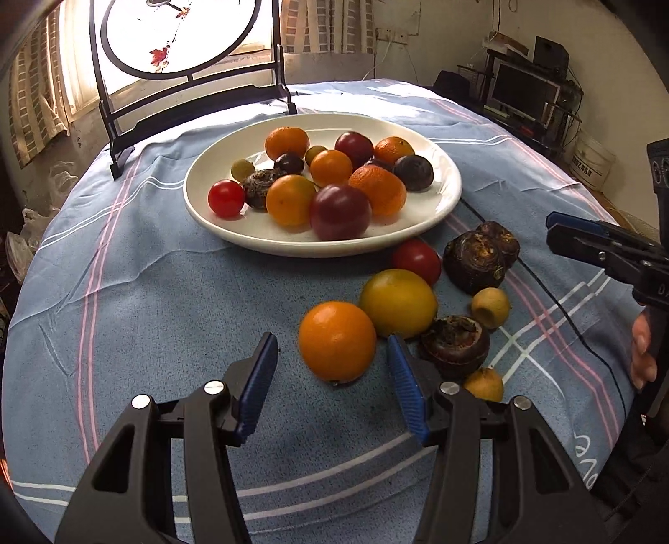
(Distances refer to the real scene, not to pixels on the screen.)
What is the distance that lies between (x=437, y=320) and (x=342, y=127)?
0.903 ft

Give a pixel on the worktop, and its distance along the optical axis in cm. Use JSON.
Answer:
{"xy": [138, 318], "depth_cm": 14.4}

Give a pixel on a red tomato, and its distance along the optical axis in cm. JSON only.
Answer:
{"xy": [418, 259], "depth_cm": 14.5}

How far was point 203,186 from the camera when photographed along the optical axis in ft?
0.676

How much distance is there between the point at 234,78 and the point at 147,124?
2.523 ft

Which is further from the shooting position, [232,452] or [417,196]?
[417,196]

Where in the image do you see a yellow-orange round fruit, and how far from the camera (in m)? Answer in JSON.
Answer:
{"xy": [398, 302], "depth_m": 0.120}

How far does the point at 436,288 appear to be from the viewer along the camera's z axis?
16.0cm

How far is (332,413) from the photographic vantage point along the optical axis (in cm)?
11.5

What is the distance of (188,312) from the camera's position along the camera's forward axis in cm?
14.8

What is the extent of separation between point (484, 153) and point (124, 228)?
0.500m

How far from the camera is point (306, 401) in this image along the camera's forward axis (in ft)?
0.390

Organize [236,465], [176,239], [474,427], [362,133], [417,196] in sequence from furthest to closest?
[362,133] → [417,196] → [176,239] → [236,465] → [474,427]

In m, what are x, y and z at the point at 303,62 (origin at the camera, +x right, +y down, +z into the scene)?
(-0.130, -0.971, 0.877)

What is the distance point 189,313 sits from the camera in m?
0.148

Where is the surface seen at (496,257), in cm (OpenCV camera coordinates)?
(11.1, -1.2, 14.7)

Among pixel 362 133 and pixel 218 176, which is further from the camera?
pixel 362 133

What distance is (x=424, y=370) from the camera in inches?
3.42

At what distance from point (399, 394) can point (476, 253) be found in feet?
0.351

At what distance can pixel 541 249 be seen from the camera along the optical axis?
17.1cm

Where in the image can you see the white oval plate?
(439, 205)
